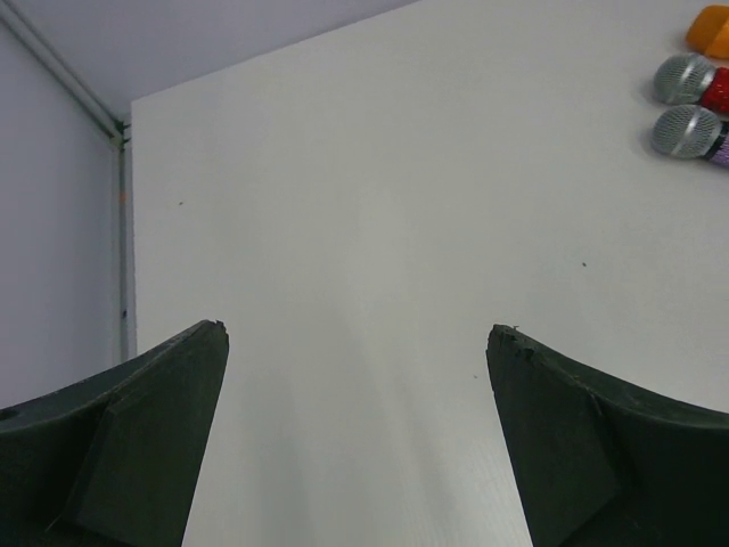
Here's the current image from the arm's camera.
(1) After a 8.1 inches push forward along its pointing axis, is the end effector still shy of the purple microphone? Return JSON.
Solution: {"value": true}
(2) how much to nudge the hand left or right for the purple microphone
Use inches. Return JSON. Count right as positive.
Solution: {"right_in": 12.5}
